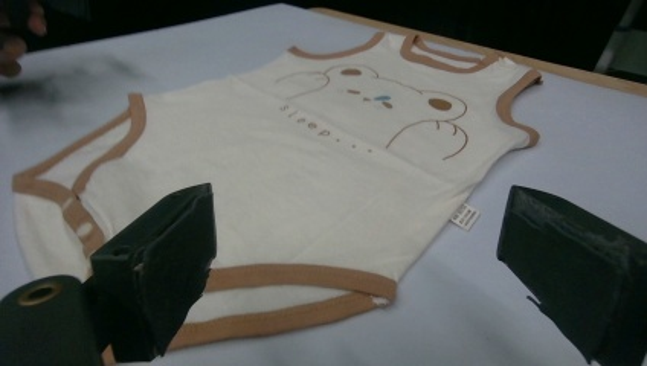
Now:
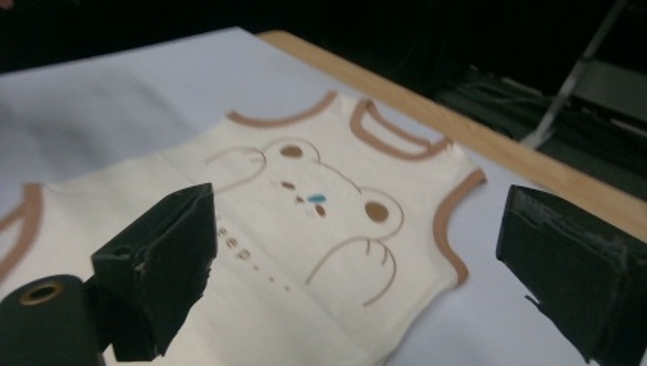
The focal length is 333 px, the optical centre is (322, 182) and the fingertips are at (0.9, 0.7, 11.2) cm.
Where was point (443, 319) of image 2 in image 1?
[521, 165]
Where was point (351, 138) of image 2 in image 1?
[404, 61]
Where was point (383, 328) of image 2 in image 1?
[465, 171]
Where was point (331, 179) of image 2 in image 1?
[392, 86]
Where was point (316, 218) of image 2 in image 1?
[385, 110]
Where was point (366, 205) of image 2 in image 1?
[429, 100]
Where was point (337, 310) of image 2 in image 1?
[419, 162]
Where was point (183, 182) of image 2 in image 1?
[258, 94]
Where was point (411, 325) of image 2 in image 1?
[491, 167]
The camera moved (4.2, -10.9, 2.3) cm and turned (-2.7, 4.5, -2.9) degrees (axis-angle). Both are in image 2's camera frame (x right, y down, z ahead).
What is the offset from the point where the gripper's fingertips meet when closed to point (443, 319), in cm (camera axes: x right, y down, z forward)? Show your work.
Match in image 1: (521, 165)
Lens distortion: small
Without the rotation = (521, 165) rotated by (2.7, -4.5, 2.9) degrees = (488, 159)
Parallax in y = 159 − 319 = -160 px
Pixels from centre = 159 − 182 = -23 px
Depth = (focal length × move down − pixels from centre × move ahead) / parallax = (333 × (-10.9) − (-23) × 2.3) / (-160) = (-3629.7 − (-52.9)) / (-160) = -3576.8 / (-160) = 22.4 cm
Right of the camera = (x − centre x) × depth / focal length = (443 − 322) × 22.4 / 333 = 8.1 cm
Down from the camera = (y − centre y) × depth / focal length = (319 − 182) × 22.4 / 333 = 9.2 cm
Offset = (right, down, depth) − fingertips = (8.1, 9.2, 22.4) − (0.9, 0.7, 11.2) = (7.2, 8.5, 11.2) cm
If I closed now, would that point be between the fingertips? no
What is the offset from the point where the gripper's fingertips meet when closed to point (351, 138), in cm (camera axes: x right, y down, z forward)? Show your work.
Match in image 1: (404, 61)
Lens distortion: small
Without the rotation = (404, 61) rotated by (2.7, -4.5, 2.9) degrees = (384, 49)
Parallax in y = 49 − 138 = -89 px
Pixels from centre = 49 − 182 = -133 px
Depth = (focal length × move down − pixels from centre × move ahead) / parallax = (333 × (-10.9) − (-133) × 2.3) / (-89) = (-3629.7 − (-305.9)) / (-89) = -3323.8 / (-89) = 37.3 cm
Right of the camera = (x − centre x) × depth / focal length = (351 − 322) × 37.3 / 333 = 3.2 cm
Down from the camera = (y − centre y) × depth / focal length = (138 − 182) × 37.3 / 333 = -4.9 cm
Offset = (right, down, depth) − fingertips = (3.2, -4.9, 37.3) − (0.9, 0.7, 11.2) = (2.3, -5.6, 26.1) cm
If I closed now, would that point be between the fingertips? no
